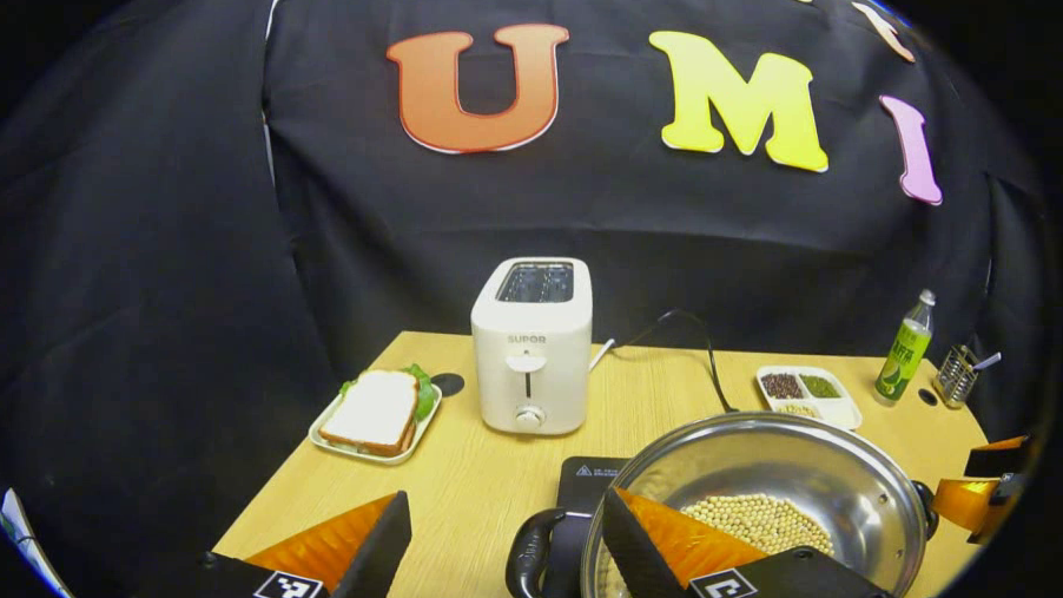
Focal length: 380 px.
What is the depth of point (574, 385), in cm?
35.3
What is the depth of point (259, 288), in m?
0.542
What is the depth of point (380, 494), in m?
0.310
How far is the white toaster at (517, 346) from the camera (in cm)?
33.7
